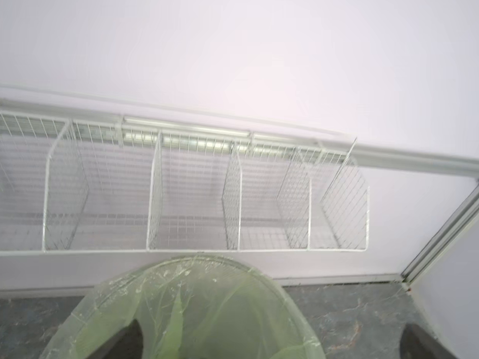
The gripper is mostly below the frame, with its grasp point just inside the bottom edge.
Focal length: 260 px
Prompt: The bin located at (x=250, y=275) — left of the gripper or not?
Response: yes

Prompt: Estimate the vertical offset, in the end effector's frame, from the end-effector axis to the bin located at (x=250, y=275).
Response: 17.1 cm down

